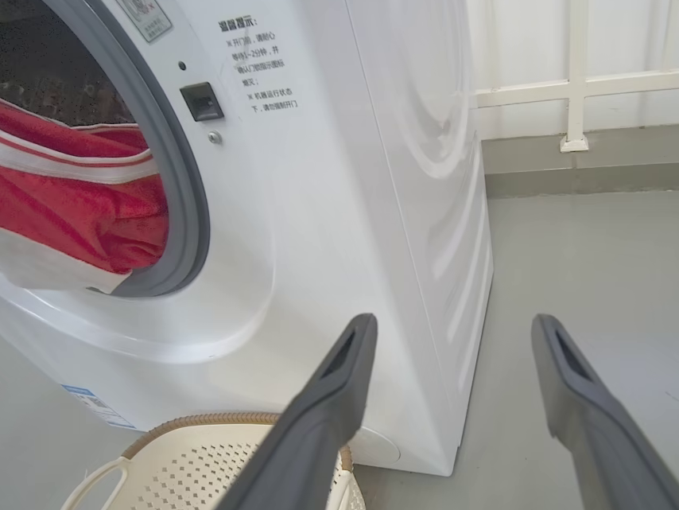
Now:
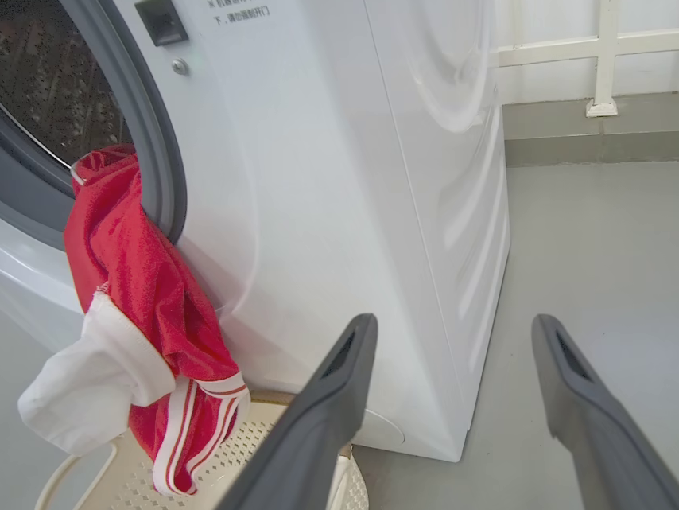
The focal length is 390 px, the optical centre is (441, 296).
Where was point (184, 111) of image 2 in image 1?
[214, 171]
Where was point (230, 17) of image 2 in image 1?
[265, 107]
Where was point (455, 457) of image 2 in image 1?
[447, 471]
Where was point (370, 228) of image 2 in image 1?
[372, 265]
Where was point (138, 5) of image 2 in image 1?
[183, 89]
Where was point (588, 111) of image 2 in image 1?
[562, 147]
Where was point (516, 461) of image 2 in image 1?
[504, 474]
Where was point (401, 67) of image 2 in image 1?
[396, 132]
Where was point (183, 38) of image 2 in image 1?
[219, 116]
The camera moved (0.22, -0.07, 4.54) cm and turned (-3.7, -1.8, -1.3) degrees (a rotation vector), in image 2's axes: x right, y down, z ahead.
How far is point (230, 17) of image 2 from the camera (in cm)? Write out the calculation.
In image 1: (265, 107)
Lens distortion: too large to triangulate
Depth ≈ 16.5 cm
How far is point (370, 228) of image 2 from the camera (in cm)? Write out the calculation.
In image 1: (372, 265)
Lens distortion: small
With the camera's turn undone = (372, 265) rotated by (3.7, 1.8, 1.3) degrees = (385, 238)
Parallax in x = 385 − 370 = 15 px
Pixels from centre = 385 − 441 = -56 px
Depth = (focal length × move right − pixels from centre × move ahead) ÷ parallax = (390 × 0.22 − (-56) × 4.54) ÷ 15 = (85.8 − (-254.24)) ÷ 15 = 340.04 ÷ 15 = 22.7 cm
